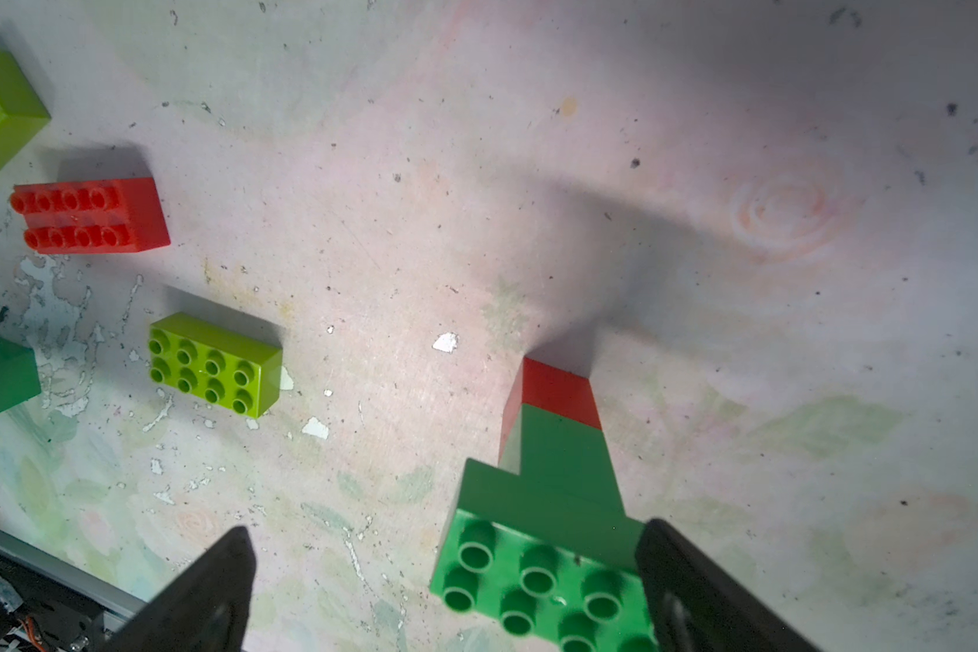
Length of the green brick @ (220, 366), in millimeters?

70 mm, roughly.

